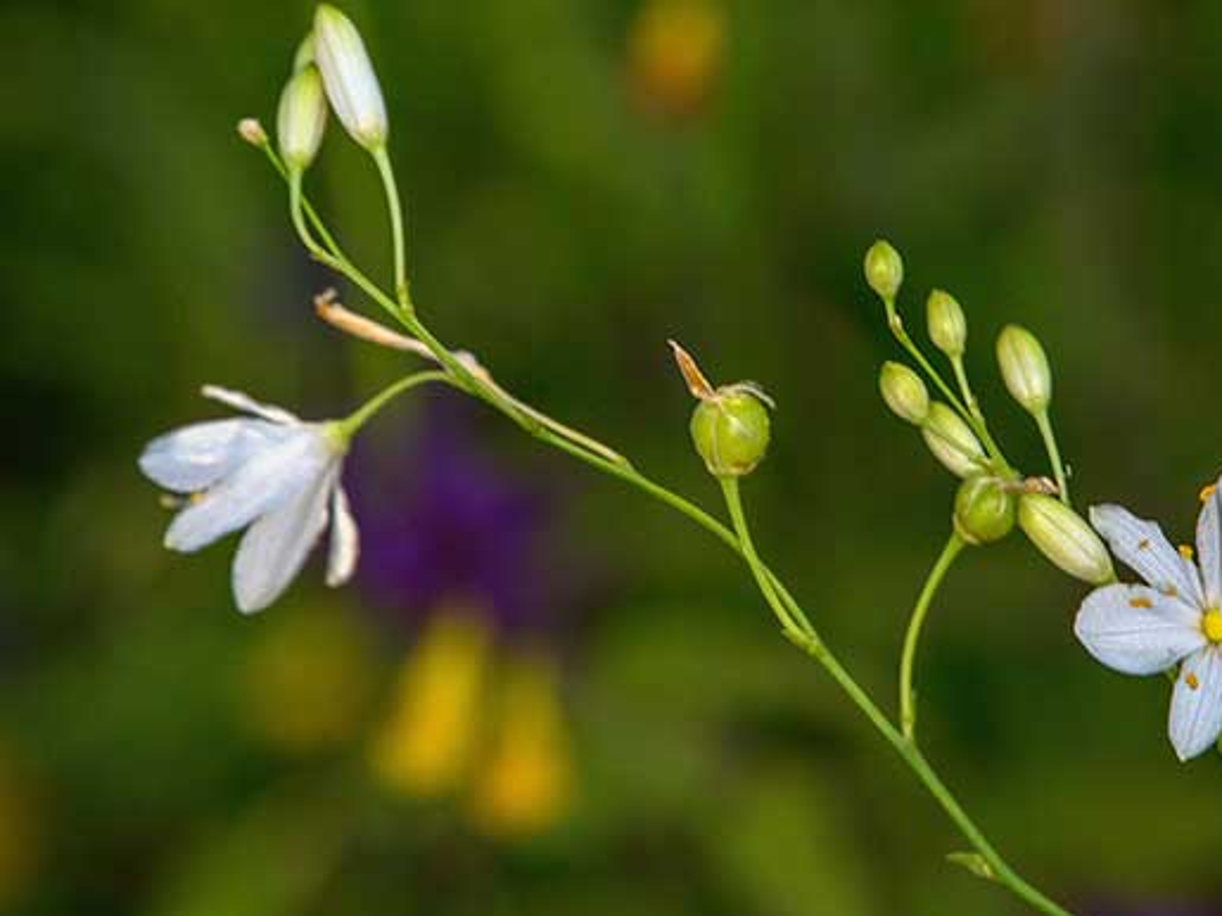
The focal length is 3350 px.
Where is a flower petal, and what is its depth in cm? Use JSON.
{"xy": [252, 490], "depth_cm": 28.0}
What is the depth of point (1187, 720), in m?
0.247
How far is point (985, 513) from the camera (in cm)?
25.8
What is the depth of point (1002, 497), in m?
0.259
